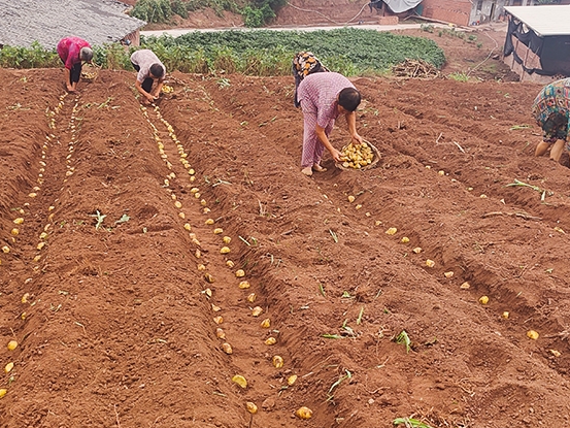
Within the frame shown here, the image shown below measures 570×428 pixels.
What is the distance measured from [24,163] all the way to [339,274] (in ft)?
16.3

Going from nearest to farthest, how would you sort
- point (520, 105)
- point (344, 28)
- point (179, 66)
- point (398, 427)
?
point (398, 427)
point (520, 105)
point (179, 66)
point (344, 28)

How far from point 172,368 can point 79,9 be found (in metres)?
27.5

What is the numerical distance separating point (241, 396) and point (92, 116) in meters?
7.33

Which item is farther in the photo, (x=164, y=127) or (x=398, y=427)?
(x=164, y=127)

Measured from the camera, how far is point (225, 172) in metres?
7.77

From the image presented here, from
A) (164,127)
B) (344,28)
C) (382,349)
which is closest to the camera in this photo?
(382,349)

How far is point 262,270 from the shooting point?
5508mm

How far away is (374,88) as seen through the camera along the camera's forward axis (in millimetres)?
13657

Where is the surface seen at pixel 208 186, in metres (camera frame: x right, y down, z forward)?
(-1.03, -0.38, 7.50)

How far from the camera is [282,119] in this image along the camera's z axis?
10230 millimetres

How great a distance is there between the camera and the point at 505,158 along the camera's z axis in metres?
8.52

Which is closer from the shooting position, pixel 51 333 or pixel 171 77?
pixel 51 333

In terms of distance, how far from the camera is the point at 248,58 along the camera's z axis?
1584cm

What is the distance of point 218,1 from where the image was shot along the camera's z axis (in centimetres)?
3897

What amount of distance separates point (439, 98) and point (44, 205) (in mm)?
9423

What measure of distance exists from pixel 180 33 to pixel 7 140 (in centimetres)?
2695

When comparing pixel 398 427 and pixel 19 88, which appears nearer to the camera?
pixel 398 427

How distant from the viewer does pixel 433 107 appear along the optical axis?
1204 centimetres

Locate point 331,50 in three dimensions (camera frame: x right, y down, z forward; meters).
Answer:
(2.49, -8.76, 29.10)

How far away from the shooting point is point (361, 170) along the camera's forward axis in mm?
8006

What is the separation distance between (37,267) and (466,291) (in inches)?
167

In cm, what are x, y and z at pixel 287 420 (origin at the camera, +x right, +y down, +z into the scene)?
(2, 144, 386)
